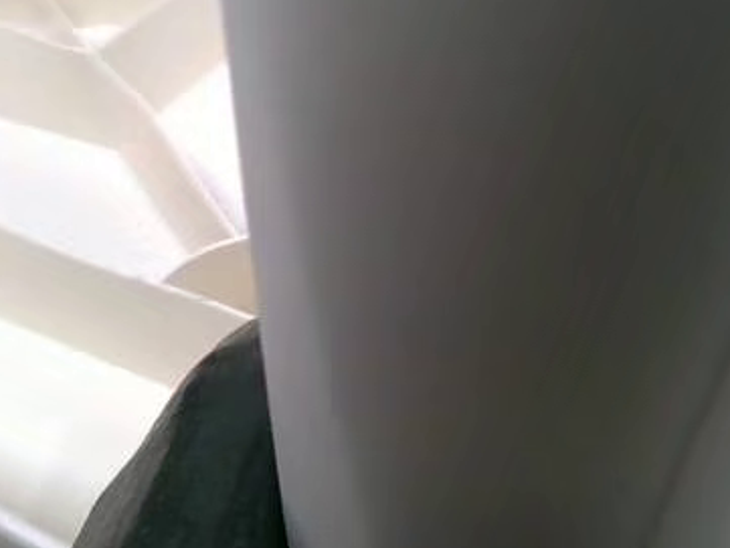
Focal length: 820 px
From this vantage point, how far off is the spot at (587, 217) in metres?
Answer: 0.051
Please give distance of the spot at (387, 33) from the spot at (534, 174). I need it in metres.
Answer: 0.012
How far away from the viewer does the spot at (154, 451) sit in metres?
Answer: 0.063
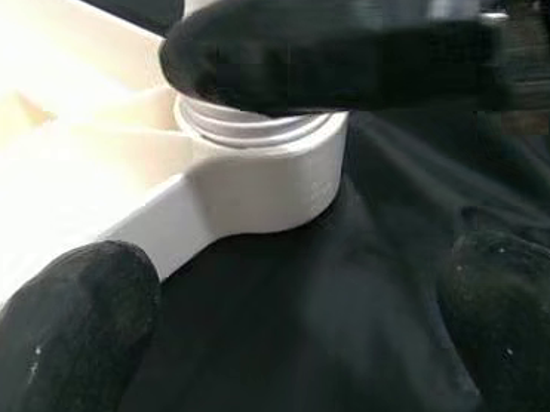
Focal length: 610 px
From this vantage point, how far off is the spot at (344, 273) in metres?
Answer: 0.207
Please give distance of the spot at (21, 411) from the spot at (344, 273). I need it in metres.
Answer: 0.157
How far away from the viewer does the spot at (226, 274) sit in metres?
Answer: 0.208
